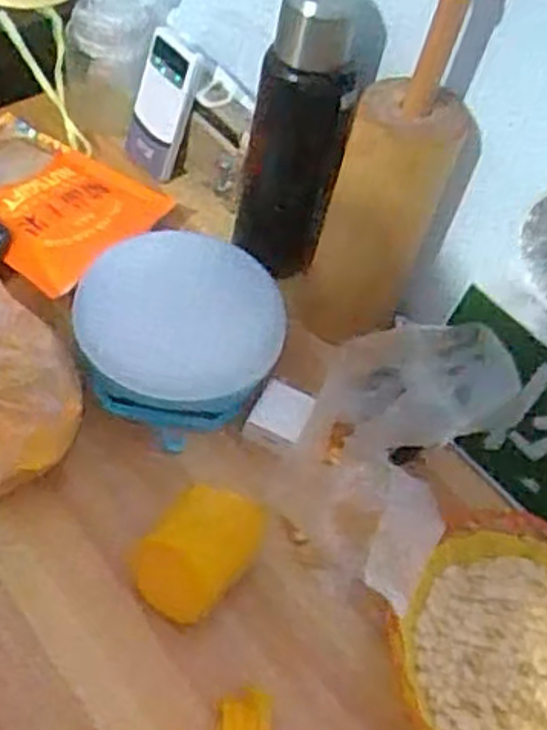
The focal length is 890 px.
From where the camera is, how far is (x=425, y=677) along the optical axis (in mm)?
649

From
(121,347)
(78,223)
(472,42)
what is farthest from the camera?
(78,223)

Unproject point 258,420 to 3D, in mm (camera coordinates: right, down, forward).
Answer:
(-15, 47, 765)

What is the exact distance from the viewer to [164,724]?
24.07 inches

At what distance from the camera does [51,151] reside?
37.60 inches

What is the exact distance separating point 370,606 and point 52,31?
70.3 centimetres

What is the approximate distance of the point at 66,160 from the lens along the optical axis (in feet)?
3.100

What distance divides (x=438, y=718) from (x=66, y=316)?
44.7 cm

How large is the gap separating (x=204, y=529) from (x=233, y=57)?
0.515 meters

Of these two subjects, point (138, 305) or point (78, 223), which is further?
point (78, 223)

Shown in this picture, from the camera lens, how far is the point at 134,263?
31.88 inches

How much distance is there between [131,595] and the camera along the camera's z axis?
0.661m

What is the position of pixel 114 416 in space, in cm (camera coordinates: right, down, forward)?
(-13.8, 4.4, 75.7)

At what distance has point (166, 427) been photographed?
0.758 m

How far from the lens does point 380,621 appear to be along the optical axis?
0.672m

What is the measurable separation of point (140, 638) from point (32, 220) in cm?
41.7

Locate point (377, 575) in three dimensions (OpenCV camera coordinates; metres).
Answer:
(0.058, 0.121, 0.527)

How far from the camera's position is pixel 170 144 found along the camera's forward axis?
93.5 centimetres

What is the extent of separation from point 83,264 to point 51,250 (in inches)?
1.43

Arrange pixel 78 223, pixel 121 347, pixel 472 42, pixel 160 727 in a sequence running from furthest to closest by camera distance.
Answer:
pixel 78 223 → pixel 121 347 → pixel 472 42 → pixel 160 727

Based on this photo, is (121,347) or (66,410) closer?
(66,410)

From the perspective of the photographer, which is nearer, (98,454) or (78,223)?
(98,454)

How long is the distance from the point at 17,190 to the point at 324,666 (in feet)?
1.727
